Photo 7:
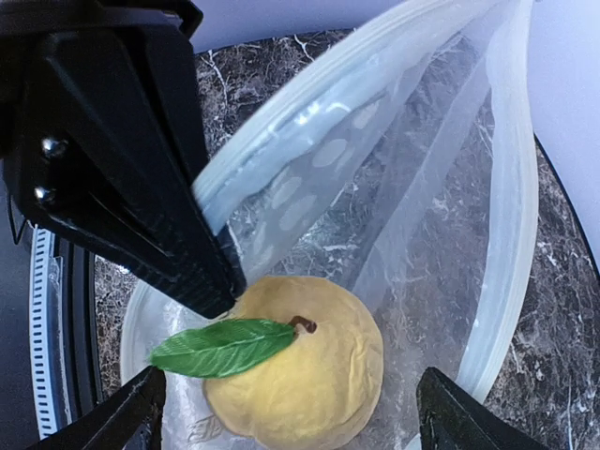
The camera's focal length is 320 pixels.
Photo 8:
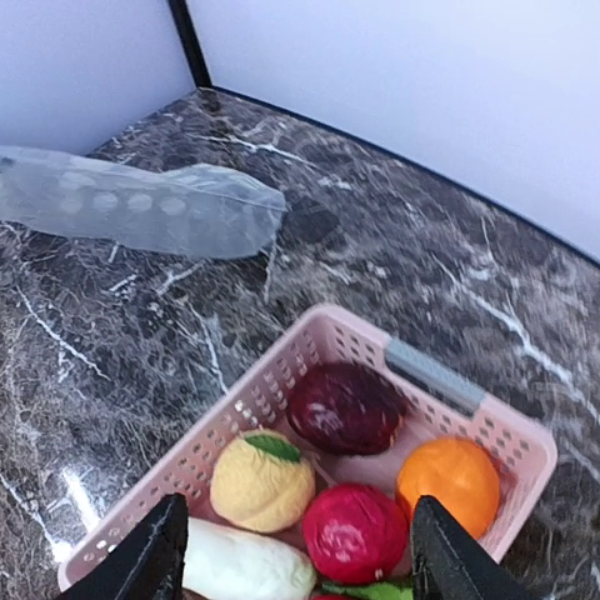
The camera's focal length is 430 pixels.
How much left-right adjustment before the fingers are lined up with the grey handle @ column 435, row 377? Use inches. 4 in right.
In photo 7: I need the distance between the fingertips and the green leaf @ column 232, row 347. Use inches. Something like 1 in.
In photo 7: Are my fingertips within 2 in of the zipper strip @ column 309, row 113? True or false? False.
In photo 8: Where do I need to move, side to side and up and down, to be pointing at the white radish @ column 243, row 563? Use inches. Adjust 1 in left and 7 in down.
